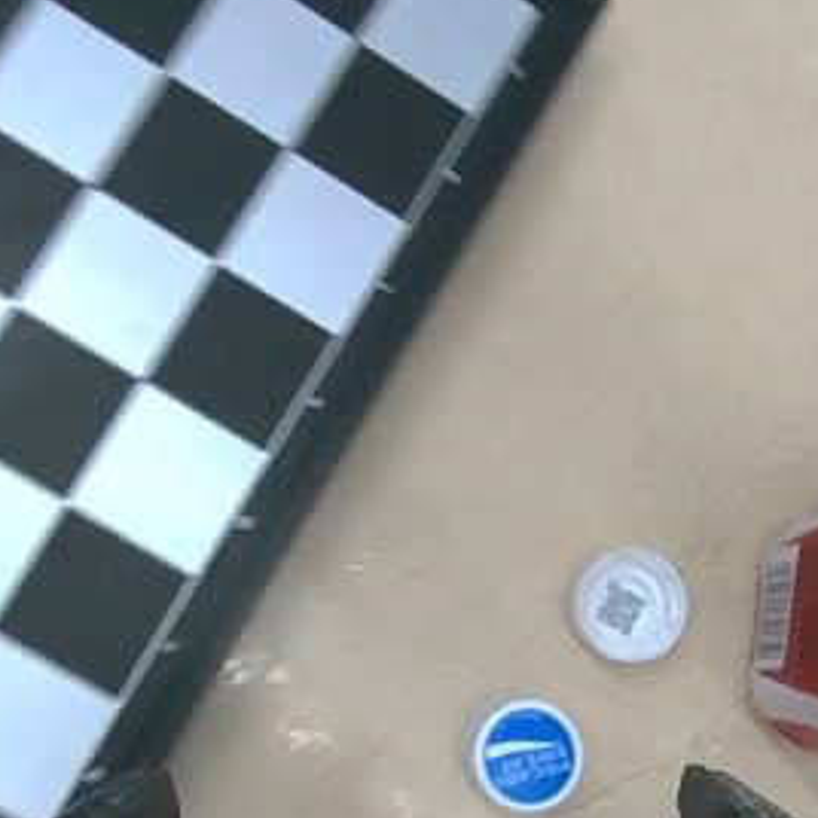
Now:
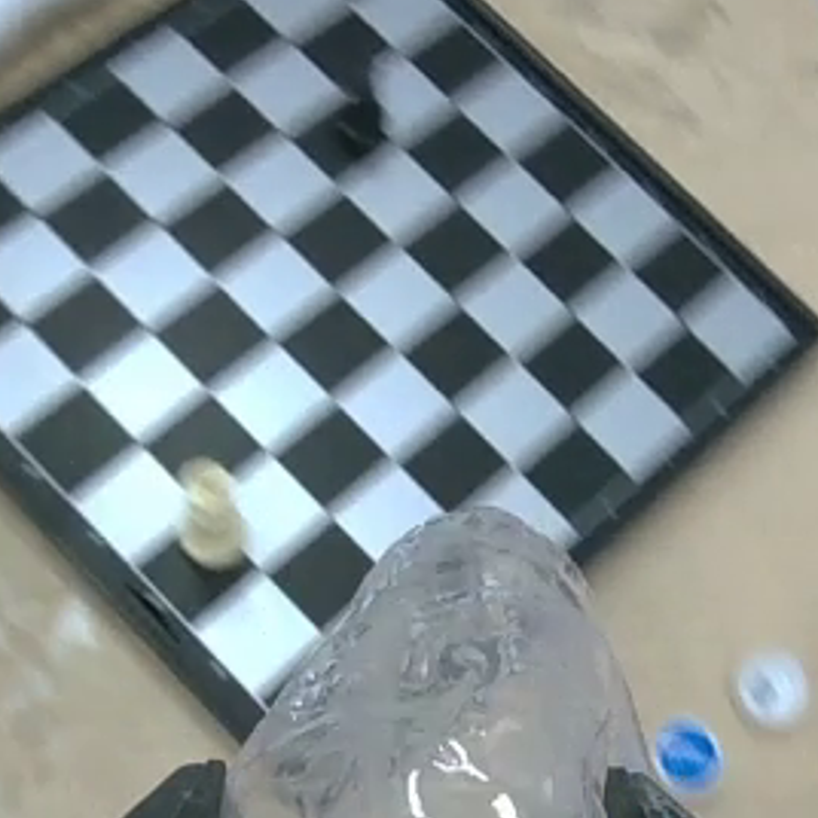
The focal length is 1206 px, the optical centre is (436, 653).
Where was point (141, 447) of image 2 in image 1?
out of view
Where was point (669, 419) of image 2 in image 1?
[369, 213]
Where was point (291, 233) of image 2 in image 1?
out of view
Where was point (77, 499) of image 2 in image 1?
out of view
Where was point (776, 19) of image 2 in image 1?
out of view
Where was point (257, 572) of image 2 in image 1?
out of view
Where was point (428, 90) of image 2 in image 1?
out of view
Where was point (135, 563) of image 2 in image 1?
out of view
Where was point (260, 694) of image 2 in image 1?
out of view
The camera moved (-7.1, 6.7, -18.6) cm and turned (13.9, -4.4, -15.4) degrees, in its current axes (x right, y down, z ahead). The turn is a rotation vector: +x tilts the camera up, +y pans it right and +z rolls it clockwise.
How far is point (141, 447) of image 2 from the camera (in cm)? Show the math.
Match in image 1: out of view, so can't triangulate
Depth by eye ~ 47.3 cm
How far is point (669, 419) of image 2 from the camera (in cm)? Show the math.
Match in image 1: (369, 213)
Lens distortion: small
Corrected for the turn = (369, 213) rotated by (-13.9, 4.4, 15.4) degrees = (537, 530)
Shift in x = 537 - 669 = -132 px
Pixels from centre = 537 - 436 = 101 px
Depth = (focal length * move right - pixels from centre * move ahead) / shift = (1206 * (-7.1) - 101 * (-18.6)) / (-132) = (-8562.6 - (-1878.6)) / (-132) = -6684 / (-132) = 50.6 cm
